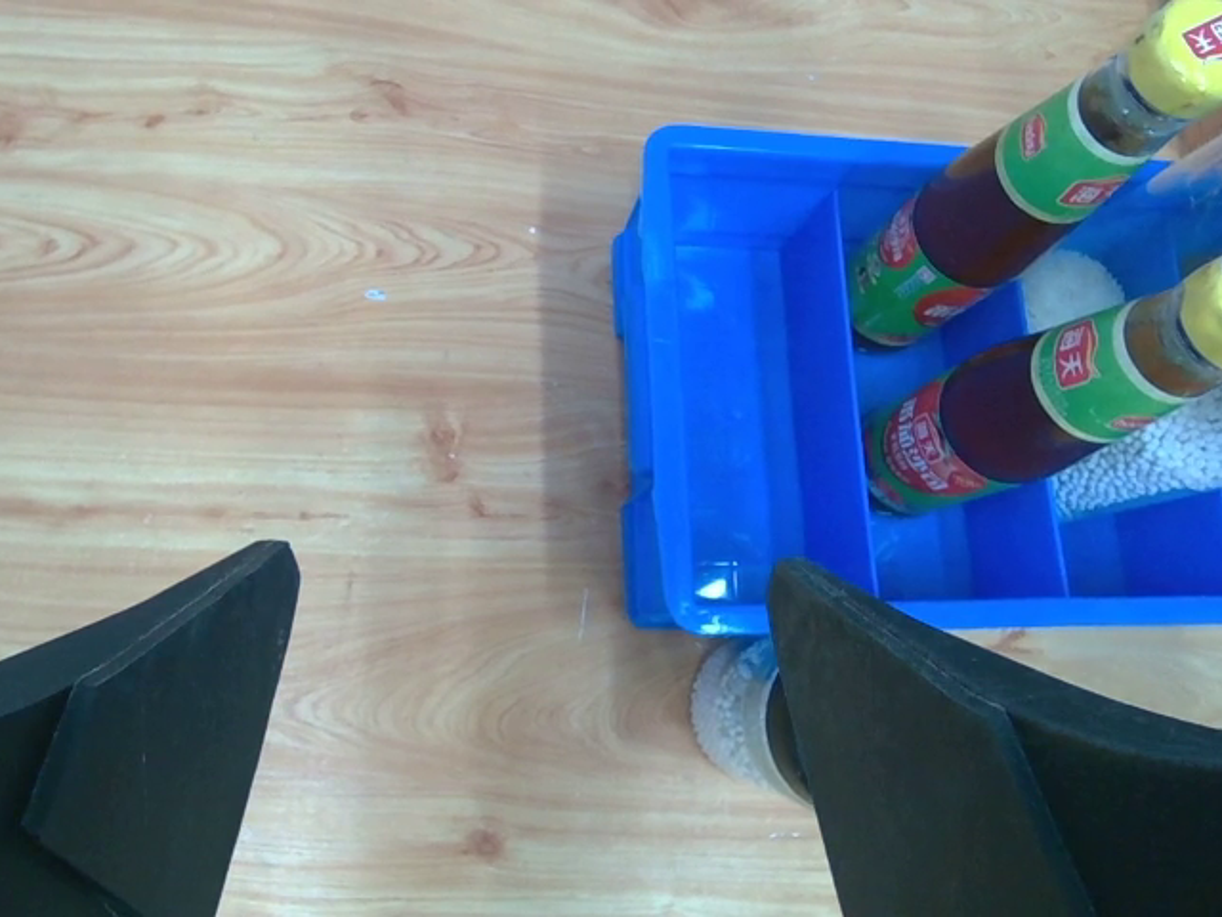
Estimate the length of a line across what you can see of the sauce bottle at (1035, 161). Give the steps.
Actual span ≈ 4.1 cm
Edge pixels: (1006, 125), (1082, 219)
Apparent span = sqrt((1082 - 1006)^2 + (219 - 125)^2) = 121 px
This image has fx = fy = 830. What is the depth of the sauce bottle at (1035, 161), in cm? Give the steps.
Distance = focal length * actual span / apparent span = 830 * 4.1 / 121 = 28.1 cm
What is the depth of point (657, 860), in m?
0.349
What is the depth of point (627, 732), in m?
0.358
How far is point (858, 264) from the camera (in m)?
0.370
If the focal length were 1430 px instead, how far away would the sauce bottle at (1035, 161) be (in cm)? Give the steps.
Distance = focal length * actual span / apparent span = 1430 * 4.1 / 121 = 48.5 cm
